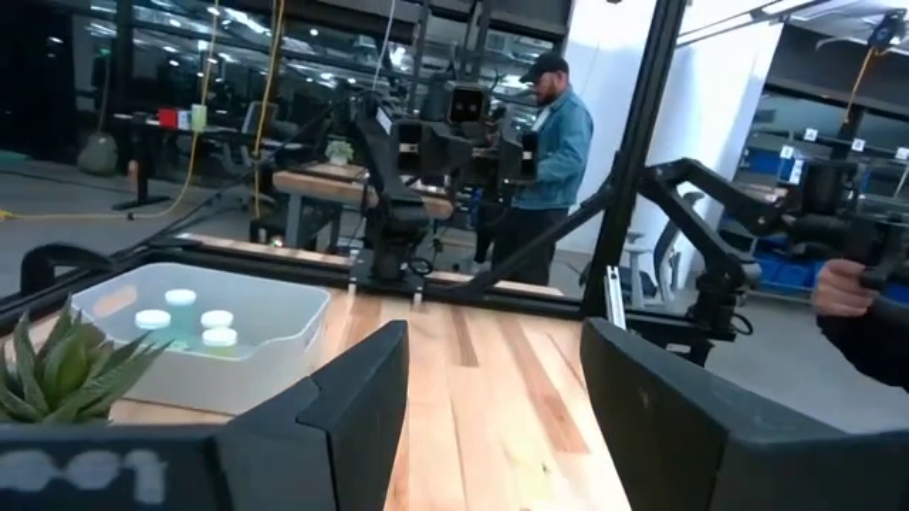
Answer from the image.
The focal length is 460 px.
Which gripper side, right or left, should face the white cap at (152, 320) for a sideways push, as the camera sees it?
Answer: left
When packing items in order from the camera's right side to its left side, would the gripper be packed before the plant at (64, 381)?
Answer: yes
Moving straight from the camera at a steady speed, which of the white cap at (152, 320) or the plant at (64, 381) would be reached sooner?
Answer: the plant
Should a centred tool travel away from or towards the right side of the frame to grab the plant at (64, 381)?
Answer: away from
